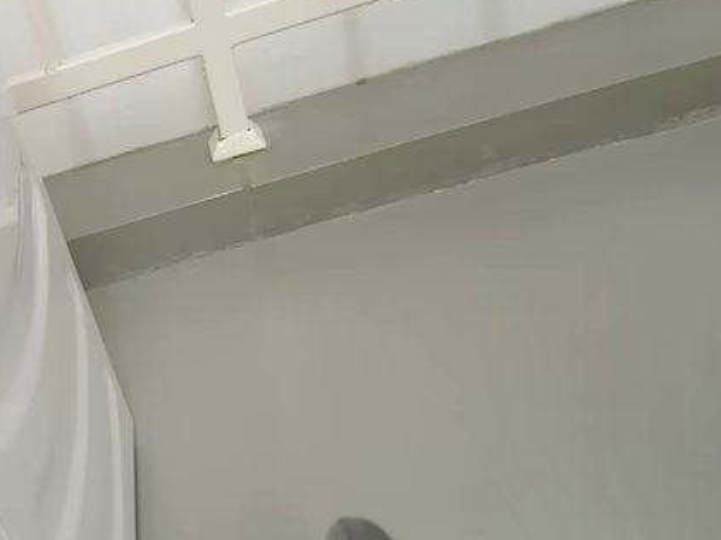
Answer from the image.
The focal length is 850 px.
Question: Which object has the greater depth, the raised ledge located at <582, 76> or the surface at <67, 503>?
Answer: the raised ledge located at <582, 76>

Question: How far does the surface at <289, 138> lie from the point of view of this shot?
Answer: about 110.5 cm

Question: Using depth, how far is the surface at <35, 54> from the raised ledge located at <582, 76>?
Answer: about 62.4 cm

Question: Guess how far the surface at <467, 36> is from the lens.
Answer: about 121.2 cm

